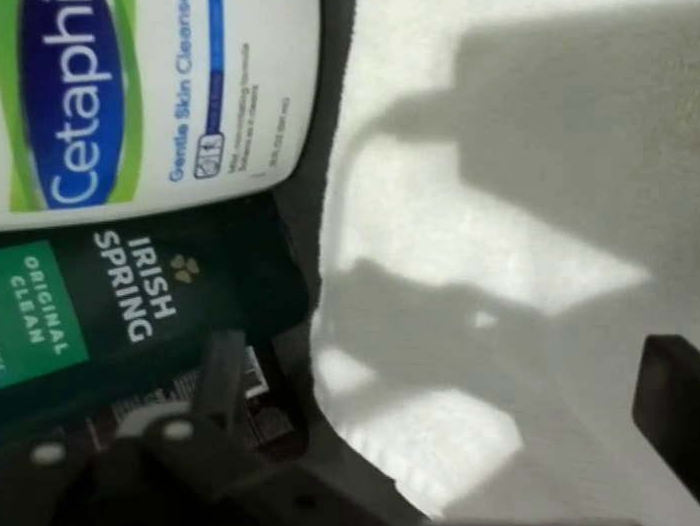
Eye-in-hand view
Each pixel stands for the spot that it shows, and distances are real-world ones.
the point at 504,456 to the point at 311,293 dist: 11.1 cm.
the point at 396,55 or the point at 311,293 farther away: The point at 311,293.
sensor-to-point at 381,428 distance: 27.1 cm.
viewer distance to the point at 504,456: 23.7 cm.
